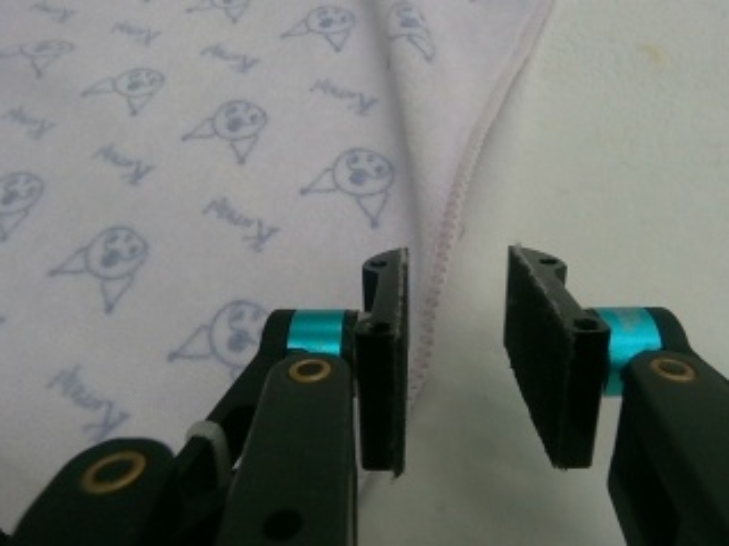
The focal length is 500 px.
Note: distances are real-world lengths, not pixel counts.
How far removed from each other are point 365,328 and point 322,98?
129 millimetres

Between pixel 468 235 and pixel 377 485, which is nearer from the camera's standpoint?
pixel 377 485

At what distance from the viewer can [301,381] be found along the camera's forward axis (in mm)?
67

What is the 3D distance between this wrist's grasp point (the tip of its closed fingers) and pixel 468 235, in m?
0.034

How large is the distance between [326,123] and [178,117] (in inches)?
2.28

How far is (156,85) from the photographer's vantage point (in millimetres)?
200

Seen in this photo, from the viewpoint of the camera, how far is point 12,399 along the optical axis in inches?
5.52

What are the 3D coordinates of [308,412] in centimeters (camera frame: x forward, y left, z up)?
(6.1, 0.7, -1.7)

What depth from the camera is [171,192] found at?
6.64 inches

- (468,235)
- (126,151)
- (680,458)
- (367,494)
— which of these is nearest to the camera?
(680,458)

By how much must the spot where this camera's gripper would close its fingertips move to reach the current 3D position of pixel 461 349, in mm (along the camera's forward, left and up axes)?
(11, -6, -13)

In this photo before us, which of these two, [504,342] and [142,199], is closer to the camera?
[504,342]

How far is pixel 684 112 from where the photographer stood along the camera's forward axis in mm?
146

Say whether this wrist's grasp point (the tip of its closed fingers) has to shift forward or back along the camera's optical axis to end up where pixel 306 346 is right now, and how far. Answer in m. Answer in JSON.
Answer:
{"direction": "back", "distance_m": 0.032}

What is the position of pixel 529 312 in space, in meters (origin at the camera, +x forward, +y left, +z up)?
(0.086, -0.029, -0.007)

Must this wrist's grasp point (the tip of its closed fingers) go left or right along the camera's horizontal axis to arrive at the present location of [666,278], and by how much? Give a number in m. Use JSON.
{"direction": "right", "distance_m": 0.059}

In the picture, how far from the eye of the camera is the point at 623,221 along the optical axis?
0.132 metres

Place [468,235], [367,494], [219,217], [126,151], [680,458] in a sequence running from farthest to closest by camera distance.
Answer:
[126,151] → [219,217] → [468,235] → [367,494] → [680,458]

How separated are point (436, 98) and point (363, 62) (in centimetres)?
3.6

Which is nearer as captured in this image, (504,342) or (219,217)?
(504,342)

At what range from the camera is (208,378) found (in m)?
0.132

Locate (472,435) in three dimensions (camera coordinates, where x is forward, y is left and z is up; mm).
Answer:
(111, -25, -37)

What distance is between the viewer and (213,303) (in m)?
0.143

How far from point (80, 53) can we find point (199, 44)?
55 millimetres

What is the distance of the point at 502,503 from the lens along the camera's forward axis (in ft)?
0.339

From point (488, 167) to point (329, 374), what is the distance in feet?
0.337

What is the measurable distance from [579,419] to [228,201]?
4.96 inches
